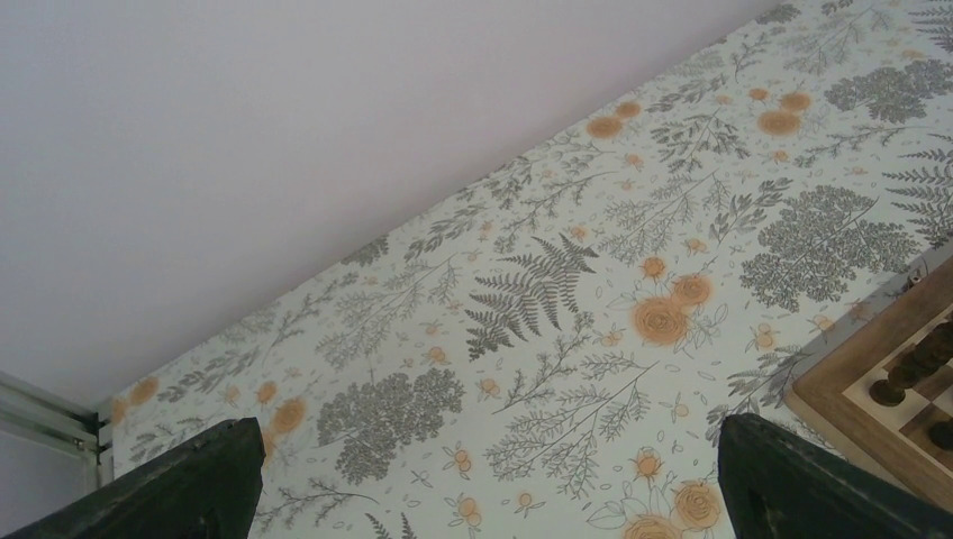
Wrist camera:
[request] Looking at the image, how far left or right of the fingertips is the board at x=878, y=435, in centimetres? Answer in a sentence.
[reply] Compared with the fingertips, the board sits off to the side by 24.3 cm right.
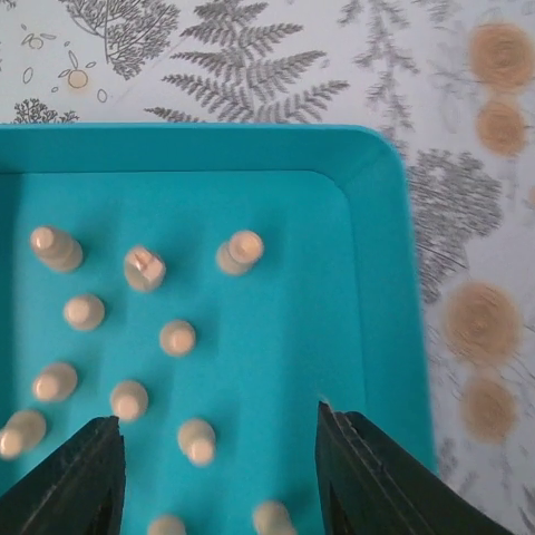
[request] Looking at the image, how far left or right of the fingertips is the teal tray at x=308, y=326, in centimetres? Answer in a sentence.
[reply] Compared with the fingertips, the teal tray sits off to the side by 3.6 cm right.
